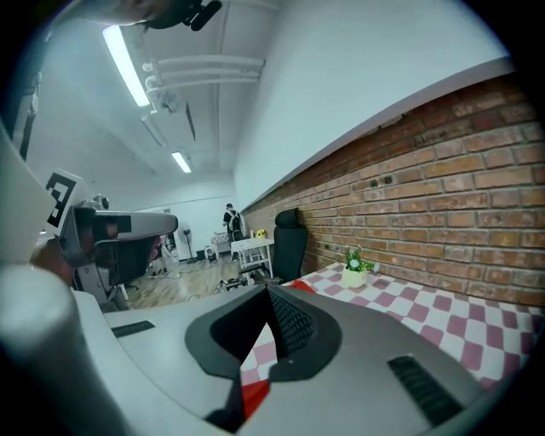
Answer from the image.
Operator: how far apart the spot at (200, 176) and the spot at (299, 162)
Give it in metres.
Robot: 4.254 m
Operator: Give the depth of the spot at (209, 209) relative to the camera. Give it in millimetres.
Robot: 4022 mm
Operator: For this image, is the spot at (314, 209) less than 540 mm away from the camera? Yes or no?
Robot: no
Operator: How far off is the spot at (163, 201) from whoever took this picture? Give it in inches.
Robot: 139.3 in
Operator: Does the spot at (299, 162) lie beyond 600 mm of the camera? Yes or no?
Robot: yes
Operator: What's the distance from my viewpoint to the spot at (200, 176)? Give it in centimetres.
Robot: 393.0 cm
